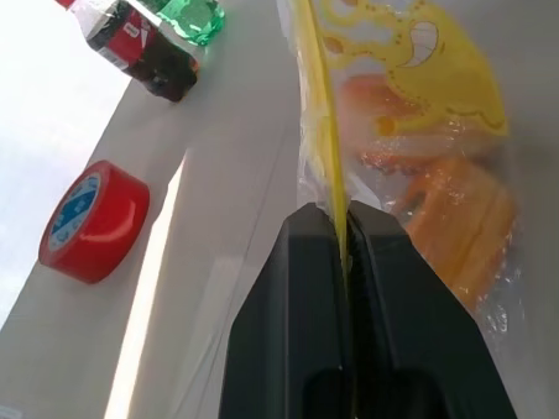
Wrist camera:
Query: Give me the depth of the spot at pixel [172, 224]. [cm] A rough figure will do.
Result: 42 centimetres
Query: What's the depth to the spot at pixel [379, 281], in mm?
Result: 69 millimetres
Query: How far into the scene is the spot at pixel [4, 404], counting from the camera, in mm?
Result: 467 millimetres
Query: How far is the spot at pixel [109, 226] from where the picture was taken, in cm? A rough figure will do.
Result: 44 centimetres
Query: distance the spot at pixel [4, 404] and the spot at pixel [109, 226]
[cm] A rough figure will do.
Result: 20 centimetres
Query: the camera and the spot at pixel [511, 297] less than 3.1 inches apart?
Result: No
